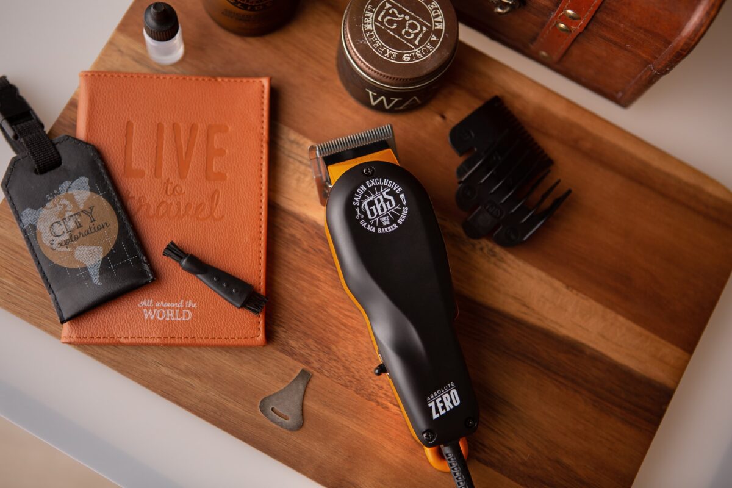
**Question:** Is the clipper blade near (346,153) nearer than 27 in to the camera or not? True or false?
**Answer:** true

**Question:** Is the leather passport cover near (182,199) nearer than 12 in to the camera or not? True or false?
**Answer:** false

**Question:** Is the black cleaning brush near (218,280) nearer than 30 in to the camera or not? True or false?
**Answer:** true

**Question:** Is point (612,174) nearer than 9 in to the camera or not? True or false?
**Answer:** false

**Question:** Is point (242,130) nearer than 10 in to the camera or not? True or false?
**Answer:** false

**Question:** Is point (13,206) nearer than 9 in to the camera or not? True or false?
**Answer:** false

